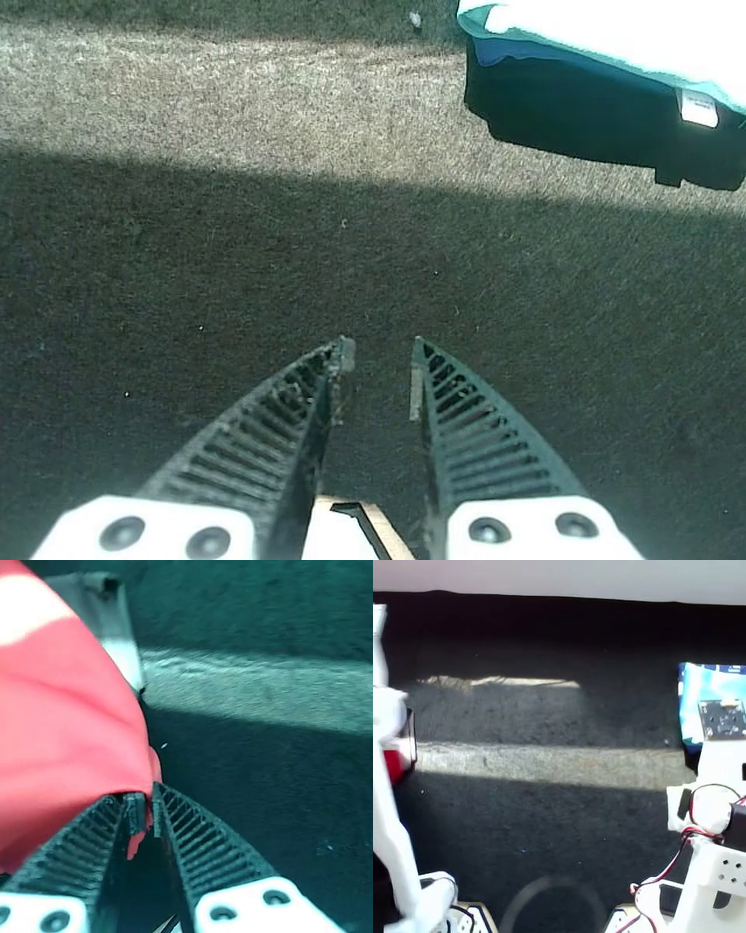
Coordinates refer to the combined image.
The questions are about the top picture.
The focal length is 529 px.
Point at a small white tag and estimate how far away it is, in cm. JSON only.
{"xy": [698, 108], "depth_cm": 22.9}
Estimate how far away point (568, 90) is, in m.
0.26
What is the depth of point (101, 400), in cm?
25.3
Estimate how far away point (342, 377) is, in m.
0.12
